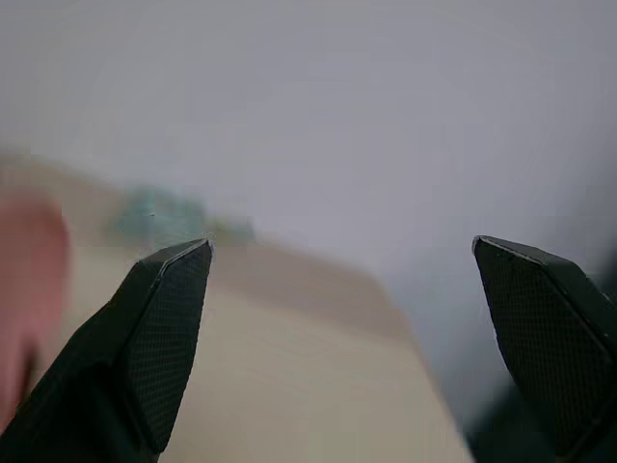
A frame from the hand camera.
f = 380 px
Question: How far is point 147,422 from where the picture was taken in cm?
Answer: 6.4 centimetres

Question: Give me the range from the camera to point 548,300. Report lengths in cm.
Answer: 7.1 centimetres

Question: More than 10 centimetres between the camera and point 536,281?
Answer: Nope

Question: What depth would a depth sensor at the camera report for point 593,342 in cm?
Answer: 6.0 centimetres

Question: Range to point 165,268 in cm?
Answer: 7.4 centimetres

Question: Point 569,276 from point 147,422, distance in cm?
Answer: 8.0 centimetres

